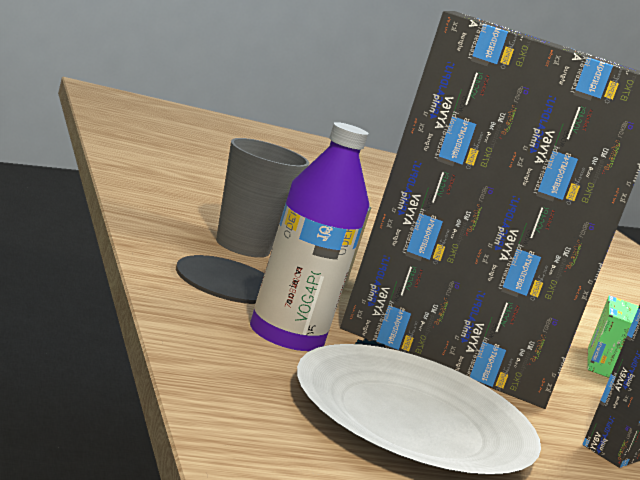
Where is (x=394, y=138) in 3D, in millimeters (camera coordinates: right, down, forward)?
(282, -384, 4089)

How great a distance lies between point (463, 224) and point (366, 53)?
2.979 m

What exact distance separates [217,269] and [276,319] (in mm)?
146

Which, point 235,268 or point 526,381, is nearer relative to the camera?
point 526,381

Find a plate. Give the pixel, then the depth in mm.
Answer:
(418, 408), 866 mm

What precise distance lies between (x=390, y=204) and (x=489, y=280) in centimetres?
10.9

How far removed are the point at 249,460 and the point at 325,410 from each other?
0.276 feet

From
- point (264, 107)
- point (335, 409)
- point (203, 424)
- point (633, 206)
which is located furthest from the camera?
point (633, 206)

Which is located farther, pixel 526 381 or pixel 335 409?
pixel 526 381

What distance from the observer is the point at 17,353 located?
2.103 meters

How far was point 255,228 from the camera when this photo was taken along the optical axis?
110.1 centimetres

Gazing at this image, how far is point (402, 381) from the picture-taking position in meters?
0.902

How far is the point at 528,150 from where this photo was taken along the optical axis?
2.998 ft

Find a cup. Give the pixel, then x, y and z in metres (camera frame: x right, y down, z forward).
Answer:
[255,195], at (-0.065, -0.045, 1.086)

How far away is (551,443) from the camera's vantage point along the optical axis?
0.888m

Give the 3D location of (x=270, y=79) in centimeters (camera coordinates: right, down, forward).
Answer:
(-16.8, -54.4, 365.9)

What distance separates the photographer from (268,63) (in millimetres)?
3629

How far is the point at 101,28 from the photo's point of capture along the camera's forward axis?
3239 millimetres

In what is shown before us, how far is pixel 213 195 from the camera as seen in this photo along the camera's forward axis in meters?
1.290
